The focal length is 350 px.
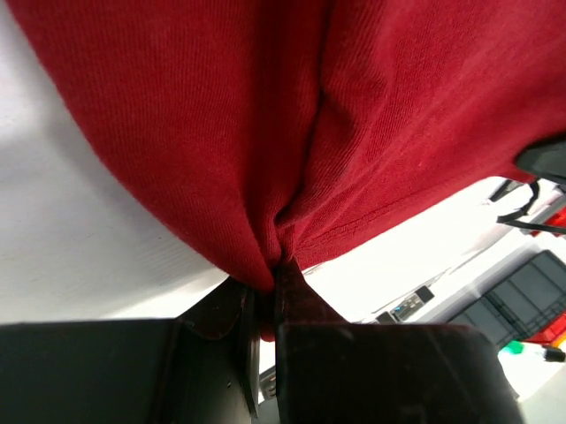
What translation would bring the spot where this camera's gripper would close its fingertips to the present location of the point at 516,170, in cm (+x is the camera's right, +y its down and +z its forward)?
(14.0, -4.3, 4.9)

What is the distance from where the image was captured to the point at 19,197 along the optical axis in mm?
67

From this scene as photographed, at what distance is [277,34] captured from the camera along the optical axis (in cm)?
6.4

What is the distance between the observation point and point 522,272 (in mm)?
2368

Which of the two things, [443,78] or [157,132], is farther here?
[443,78]

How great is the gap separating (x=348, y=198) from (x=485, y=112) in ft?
0.24

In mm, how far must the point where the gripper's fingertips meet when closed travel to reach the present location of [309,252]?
16

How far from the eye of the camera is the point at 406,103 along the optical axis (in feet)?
0.32

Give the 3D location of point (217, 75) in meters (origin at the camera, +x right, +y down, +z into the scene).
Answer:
(-0.013, -0.028, 0.067)

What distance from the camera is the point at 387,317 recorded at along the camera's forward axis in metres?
0.73

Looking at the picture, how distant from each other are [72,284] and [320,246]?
0.10m

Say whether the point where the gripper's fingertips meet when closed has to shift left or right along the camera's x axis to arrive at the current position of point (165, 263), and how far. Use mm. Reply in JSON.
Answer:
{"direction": "left", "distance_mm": 34}

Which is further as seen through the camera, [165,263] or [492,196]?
[492,196]

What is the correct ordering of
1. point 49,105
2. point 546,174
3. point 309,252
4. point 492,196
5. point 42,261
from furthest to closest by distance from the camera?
1. point 492,196
2. point 546,174
3. point 309,252
4. point 42,261
5. point 49,105

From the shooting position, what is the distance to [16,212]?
6.9cm

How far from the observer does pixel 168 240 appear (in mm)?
106

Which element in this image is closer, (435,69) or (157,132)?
(157,132)

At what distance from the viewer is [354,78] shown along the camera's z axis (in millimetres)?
73

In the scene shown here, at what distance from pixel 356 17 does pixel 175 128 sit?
40 mm

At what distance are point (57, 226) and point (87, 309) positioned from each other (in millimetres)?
44

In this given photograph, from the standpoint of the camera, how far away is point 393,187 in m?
0.15

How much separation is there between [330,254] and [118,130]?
12.1 centimetres

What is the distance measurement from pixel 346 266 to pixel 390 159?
0.13m

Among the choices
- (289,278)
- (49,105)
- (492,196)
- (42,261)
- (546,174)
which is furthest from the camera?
(492,196)

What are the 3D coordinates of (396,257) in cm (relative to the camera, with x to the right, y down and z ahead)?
(10.7, 3.9, 33.2)

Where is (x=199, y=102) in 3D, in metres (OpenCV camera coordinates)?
(-0.017, -0.023, 0.070)

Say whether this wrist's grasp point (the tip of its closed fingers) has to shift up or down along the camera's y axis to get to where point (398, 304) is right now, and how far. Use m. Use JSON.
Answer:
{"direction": "down", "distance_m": 0.170}
